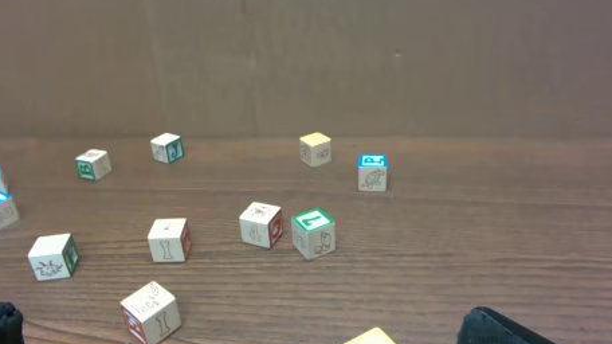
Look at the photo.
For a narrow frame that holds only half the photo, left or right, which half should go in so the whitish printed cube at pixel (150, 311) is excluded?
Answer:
Right.
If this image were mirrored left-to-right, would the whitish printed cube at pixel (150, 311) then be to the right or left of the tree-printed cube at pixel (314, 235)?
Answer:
Right.
